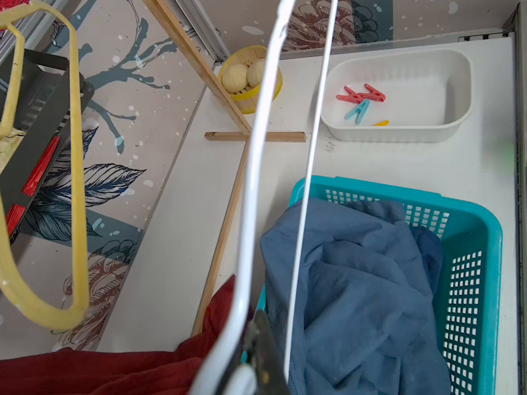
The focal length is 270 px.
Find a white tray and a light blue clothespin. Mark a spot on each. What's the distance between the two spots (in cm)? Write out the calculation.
White tray: at (425, 81), depth: about 53.9 cm
Light blue clothespin: at (360, 109), depth: about 57.1 cm
Gap across the image: about 12.4 cm
Depth gap = 57.1 - 53.9 = 3.2 cm
Distance = sqrt(gap across the image^2 + depth gap^2) = sqrt(12.4^2 + 3.2^2) = 12.8 cm
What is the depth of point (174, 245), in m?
0.65
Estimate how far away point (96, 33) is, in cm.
61.5
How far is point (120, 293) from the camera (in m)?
0.70
